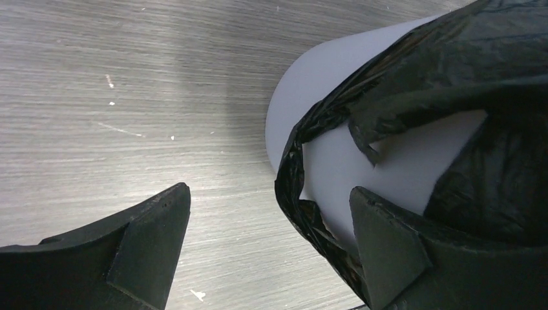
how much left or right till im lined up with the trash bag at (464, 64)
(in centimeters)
6.6 cm to the right.
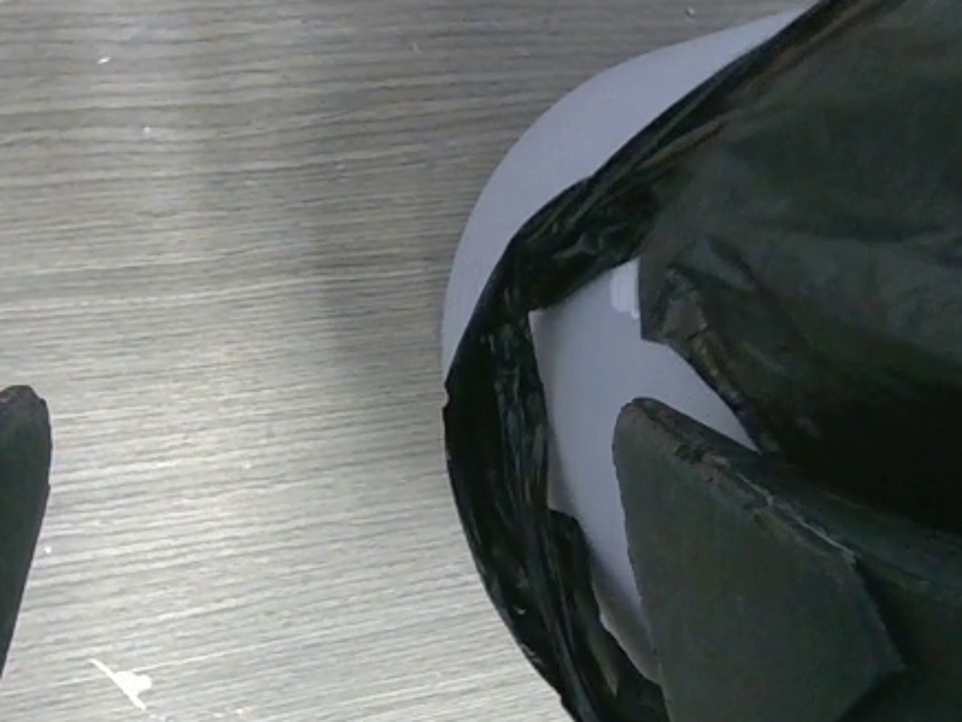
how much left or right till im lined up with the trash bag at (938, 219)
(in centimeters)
6.5 cm to the right.
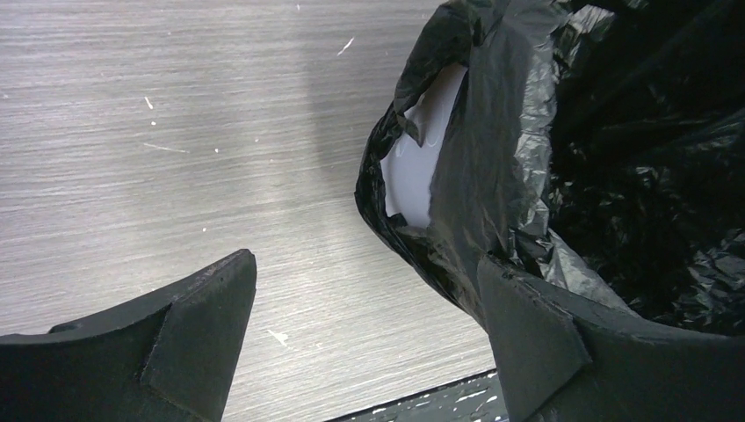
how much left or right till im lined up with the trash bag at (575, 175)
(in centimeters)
17.9 cm to the right.
